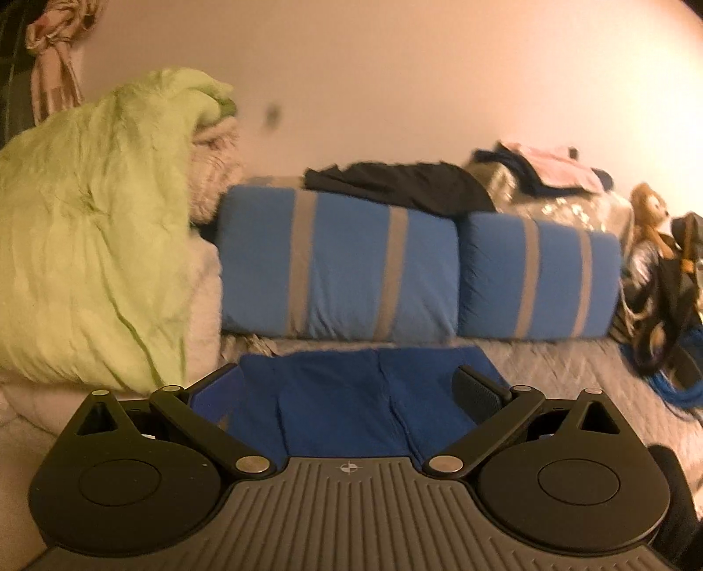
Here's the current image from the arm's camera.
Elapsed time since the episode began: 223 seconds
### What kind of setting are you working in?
I'm in an indoor living space with cushions and bedding against a plain wall.

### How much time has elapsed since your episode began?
223 seconds

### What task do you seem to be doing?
I seem to be handling or folding a dark blue piece of fabric.

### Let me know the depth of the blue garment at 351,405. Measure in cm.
About 51.3 cm.

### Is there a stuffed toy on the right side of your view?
Yes, there is a brown stuffed toy on the right.

